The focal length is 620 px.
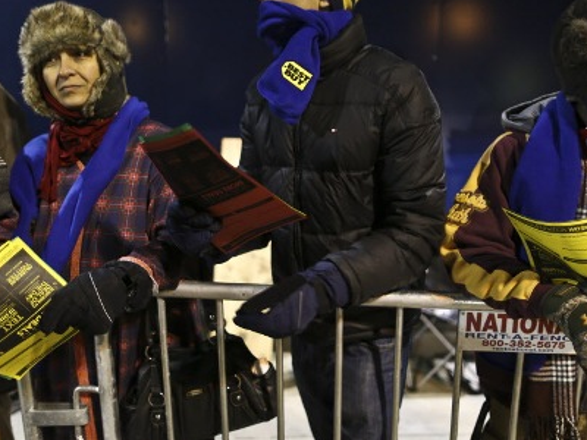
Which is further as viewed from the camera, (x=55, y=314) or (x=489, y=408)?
(x=489, y=408)

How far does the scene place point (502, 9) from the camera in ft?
12.5

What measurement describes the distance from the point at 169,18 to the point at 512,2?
2123 millimetres

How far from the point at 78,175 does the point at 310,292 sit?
0.79m

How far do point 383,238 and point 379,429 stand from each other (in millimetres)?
595

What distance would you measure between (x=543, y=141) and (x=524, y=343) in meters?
0.53

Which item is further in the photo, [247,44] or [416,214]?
[247,44]

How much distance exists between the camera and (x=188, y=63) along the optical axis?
3927 millimetres

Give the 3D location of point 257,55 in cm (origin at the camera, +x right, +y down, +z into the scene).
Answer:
(-23, -104, 390)

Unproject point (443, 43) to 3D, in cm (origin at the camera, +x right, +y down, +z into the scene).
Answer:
(95, -112, 389)

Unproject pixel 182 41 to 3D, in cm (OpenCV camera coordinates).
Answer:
(-69, -112, 389)

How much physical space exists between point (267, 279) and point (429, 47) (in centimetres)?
178

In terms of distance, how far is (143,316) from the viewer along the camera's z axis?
184 cm

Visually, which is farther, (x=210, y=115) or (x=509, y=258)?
(x=210, y=115)

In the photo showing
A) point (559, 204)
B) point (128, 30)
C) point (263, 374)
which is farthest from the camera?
point (128, 30)

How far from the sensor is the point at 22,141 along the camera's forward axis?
2.31 meters

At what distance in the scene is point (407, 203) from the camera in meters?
1.61

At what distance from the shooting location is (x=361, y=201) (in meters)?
1.66

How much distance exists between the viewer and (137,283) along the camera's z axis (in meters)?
1.60

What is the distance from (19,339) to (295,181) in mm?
814

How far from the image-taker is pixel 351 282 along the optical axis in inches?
60.4

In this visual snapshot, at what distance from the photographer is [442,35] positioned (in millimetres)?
3875

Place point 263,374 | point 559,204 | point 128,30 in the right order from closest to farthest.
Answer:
1. point 559,204
2. point 263,374
3. point 128,30
